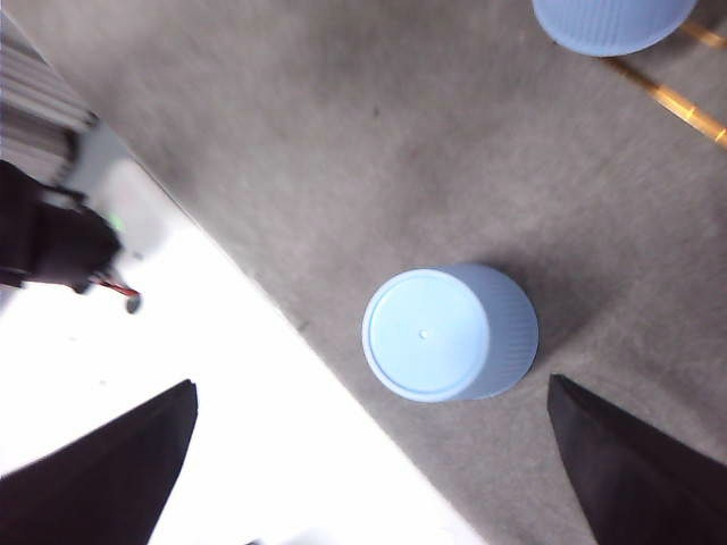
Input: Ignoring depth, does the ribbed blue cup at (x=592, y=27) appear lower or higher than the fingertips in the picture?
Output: higher
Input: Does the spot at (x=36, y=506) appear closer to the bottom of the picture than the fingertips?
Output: yes
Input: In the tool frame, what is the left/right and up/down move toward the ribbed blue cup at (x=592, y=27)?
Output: right: 106 mm, up: 92 mm
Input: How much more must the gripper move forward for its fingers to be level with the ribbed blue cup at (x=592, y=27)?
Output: ~172 mm
